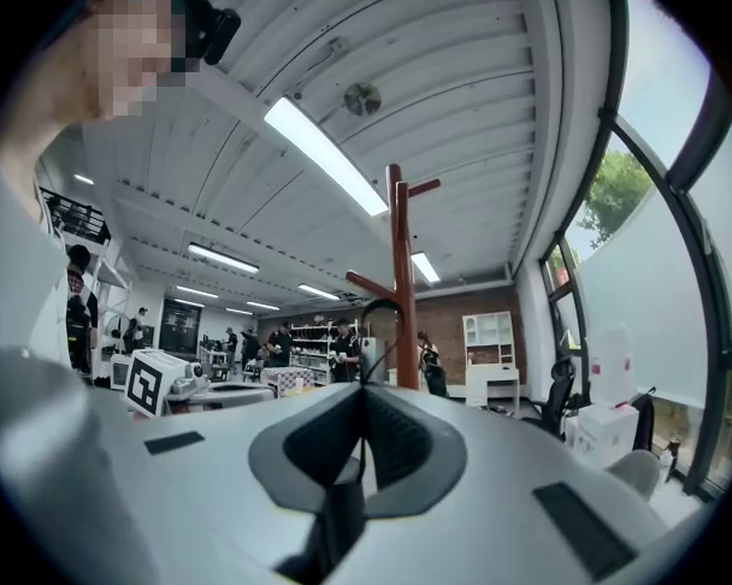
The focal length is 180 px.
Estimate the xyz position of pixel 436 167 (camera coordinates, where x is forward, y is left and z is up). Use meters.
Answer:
(1.518, -0.693, 1.228)

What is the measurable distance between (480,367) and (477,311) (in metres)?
1.315

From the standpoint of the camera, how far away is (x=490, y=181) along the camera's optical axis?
156.2 cm

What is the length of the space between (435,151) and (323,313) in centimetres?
527.7

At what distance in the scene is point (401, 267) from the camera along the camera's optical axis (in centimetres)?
27.9

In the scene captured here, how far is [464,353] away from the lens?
3.908 m

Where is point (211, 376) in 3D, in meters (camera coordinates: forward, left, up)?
(2.748, 3.038, -1.649)

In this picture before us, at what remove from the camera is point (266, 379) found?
10.655ft

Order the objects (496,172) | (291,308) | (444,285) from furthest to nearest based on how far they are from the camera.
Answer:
(291,308)
(444,285)
(496,172)

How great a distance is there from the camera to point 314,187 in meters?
1.794

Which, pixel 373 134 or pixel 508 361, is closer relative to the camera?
pixel 373 134

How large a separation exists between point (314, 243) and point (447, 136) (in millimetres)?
2393

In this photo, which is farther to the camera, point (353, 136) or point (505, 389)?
point (505, 389)

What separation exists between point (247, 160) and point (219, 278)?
4097 millimetres

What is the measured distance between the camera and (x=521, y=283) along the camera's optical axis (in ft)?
10.003

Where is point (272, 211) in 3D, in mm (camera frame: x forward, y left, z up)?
(2123, 1228, 1070)

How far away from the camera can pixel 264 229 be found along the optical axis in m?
2.485

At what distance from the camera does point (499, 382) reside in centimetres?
325.0

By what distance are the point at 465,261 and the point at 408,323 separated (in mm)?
3762

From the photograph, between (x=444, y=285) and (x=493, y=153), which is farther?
(x=444, y=285)

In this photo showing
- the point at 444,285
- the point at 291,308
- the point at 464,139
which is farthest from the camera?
the point at 291,308

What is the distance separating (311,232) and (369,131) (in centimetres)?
171.3

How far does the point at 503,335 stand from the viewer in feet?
11.048
